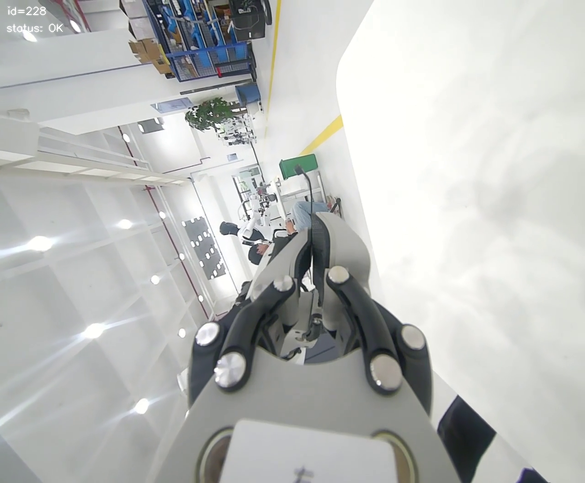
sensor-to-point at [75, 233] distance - 4.5 metres.
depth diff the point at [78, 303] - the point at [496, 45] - 4.1 metres.
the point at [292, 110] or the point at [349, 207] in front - The point at [349, 207].
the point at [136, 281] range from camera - 5.4 metres.
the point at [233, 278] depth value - 7.2 metres.
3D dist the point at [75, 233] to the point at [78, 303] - 1.6 metres.
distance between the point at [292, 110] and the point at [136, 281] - 5.9 metres.
